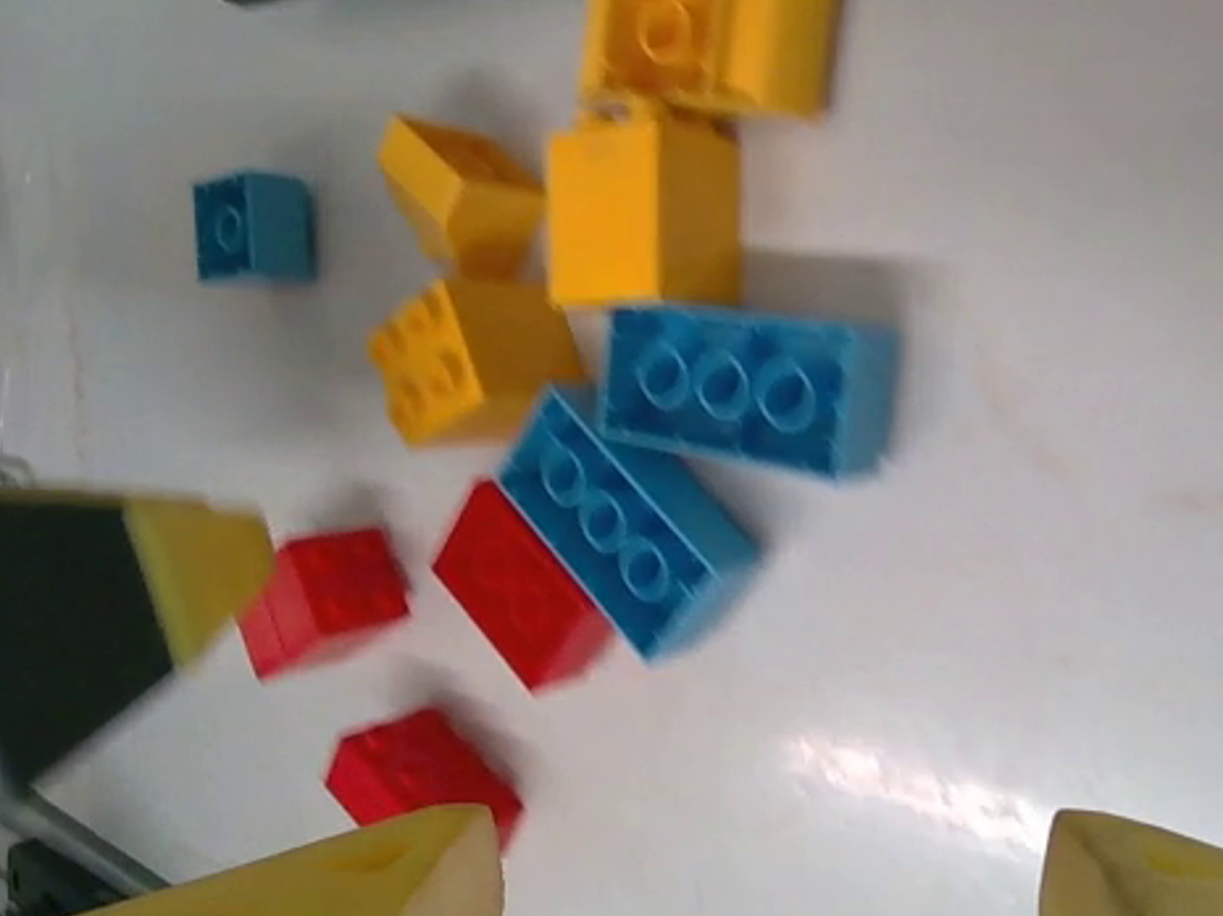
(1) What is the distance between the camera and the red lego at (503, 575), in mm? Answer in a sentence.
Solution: From the viewpoint of this photo, the red lego at (503, 575) is 264mm away.
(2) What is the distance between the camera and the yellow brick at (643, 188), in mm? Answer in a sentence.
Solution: From the viewpoint of this photo, the yellow brick at (643, 188) is 217mm away.
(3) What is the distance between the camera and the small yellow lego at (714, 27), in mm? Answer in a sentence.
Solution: From the viewpoint of this photo, the small yellow lego at (714, 27) is 215mm away.
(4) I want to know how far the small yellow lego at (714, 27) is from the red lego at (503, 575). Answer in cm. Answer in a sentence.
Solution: From the small yellow lego at (714, 27) to the red lego at (503, 575) it is 14.0cm.
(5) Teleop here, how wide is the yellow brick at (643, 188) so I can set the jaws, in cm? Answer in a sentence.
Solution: The width across the yellow brick at (643, 188) works out to 4.2cm.
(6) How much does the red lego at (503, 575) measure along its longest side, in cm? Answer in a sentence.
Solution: Based on the photo, the length of the red lego at (503, 575) is estimated at 5.0cm.
